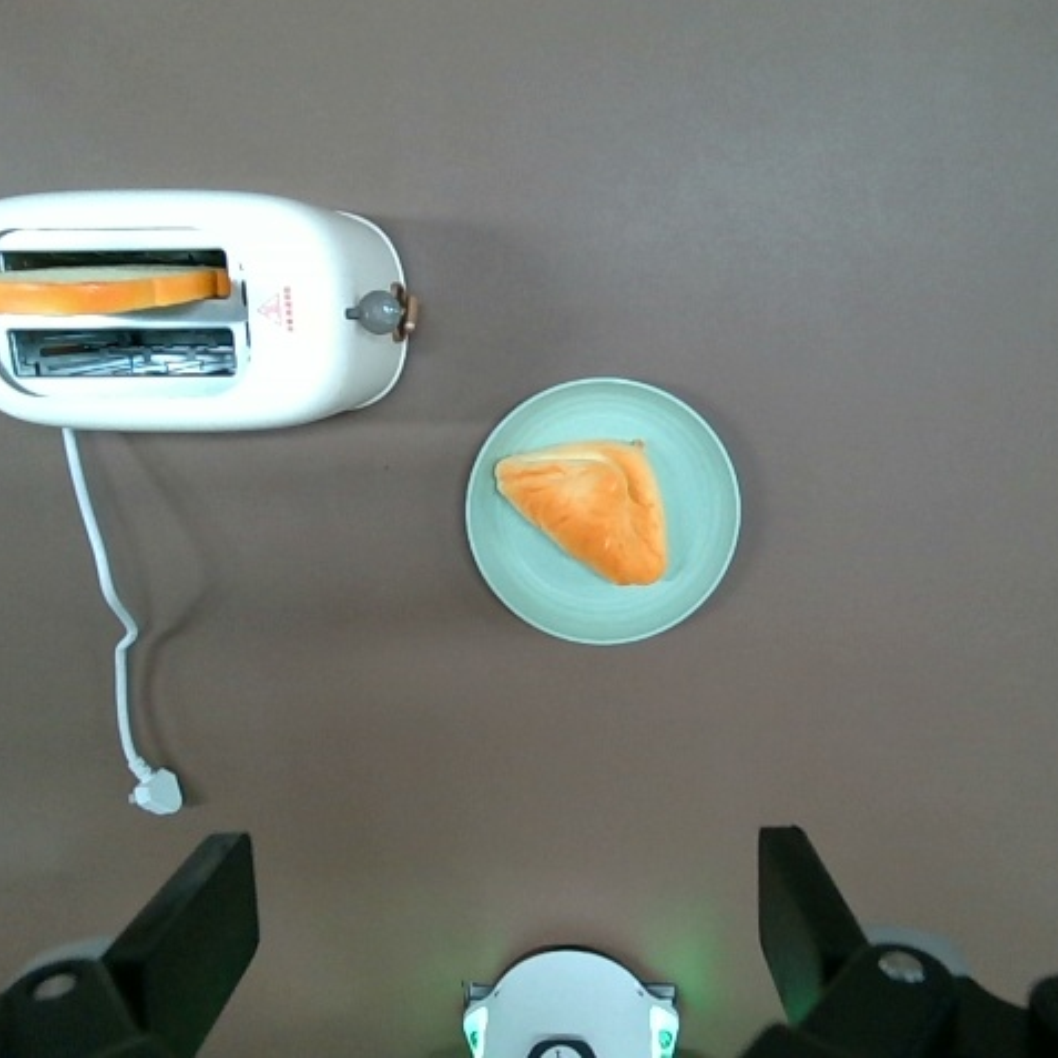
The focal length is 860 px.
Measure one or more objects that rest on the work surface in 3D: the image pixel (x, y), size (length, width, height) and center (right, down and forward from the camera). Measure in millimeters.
- light green plate: [544, 588]; [197, 195, 16]; [55, -11, 634] mm

